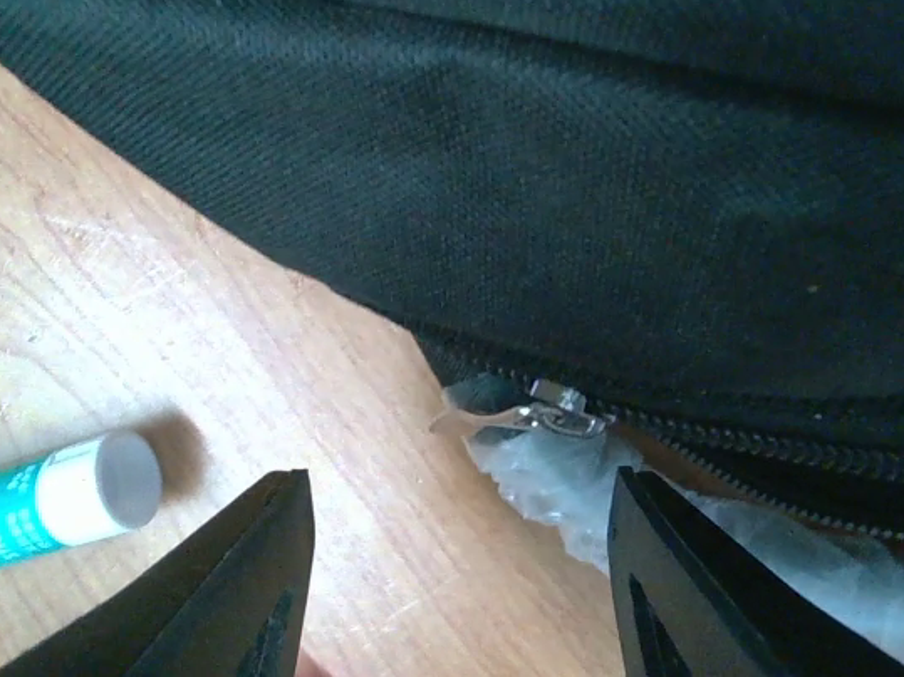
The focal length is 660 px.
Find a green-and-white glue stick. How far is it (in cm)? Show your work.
Location: (91, 491)
Edges: (17, 466), (44, 552)
Span in pixels = √((44 − 17)² + (552 − 466)²) = 90 px
Physical span ≈ 1.7 cm
Depth = focal length × physical span ÷ span in pixels = 660 × 1.7 ÷ 90 = 12.5 cm
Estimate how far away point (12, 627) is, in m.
0.141
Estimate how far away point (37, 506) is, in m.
0.120
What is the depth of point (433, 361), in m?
0.122
